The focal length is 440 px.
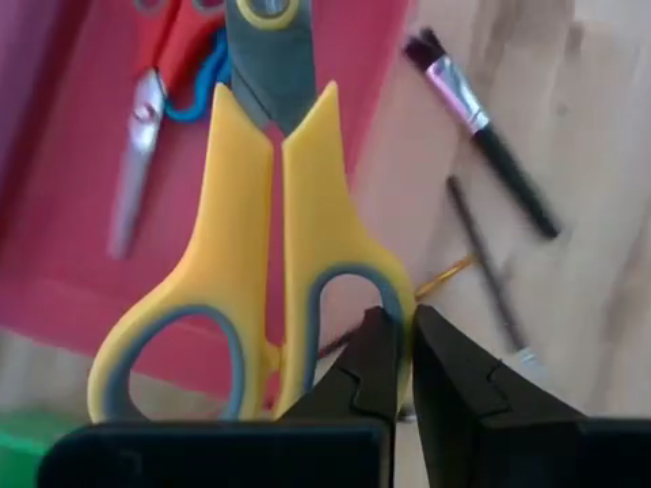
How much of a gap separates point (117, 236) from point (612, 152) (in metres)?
0.28

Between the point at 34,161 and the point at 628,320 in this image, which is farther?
the point at 34,161

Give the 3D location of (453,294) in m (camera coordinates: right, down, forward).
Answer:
(0.072, 0.029, 0.242)

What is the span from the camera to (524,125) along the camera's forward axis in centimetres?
24.4

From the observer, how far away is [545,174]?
0.794 ft

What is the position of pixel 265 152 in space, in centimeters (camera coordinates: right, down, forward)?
(-1.2, -1.9, 9.4)

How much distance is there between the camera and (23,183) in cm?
25.4

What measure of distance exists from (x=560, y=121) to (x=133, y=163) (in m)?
0.24

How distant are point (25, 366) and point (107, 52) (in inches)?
7.18

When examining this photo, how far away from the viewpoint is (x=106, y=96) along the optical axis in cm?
25.8

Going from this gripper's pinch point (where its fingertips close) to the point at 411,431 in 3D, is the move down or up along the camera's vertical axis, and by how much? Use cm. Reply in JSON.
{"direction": "down", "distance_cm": 8.4}

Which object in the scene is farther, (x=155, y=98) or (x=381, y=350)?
(x=155, y=98)

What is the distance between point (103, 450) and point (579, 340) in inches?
10.21

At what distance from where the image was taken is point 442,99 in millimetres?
248

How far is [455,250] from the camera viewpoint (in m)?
0.24

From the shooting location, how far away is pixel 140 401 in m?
0.25

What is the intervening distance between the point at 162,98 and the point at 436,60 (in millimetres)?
151

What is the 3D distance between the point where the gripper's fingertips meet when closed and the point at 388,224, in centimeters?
14.3

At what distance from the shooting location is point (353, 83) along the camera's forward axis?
25.0cm

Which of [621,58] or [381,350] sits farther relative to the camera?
[621,58]

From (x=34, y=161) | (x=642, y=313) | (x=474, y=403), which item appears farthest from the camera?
(x=34, y=161)

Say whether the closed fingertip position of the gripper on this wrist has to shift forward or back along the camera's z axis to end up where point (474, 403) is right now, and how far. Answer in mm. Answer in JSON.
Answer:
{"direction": "back", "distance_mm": 48}

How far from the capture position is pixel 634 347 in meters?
0.23

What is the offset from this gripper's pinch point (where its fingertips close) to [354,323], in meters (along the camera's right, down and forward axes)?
(-0.003, 0.024, 0.137)

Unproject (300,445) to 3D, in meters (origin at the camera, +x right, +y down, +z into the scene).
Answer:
(-0.002, 0.016, 0.035)

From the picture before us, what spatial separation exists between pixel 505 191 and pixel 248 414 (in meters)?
0.20

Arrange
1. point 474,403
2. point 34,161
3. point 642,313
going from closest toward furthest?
point 474,403, point 642,313, point 34,161
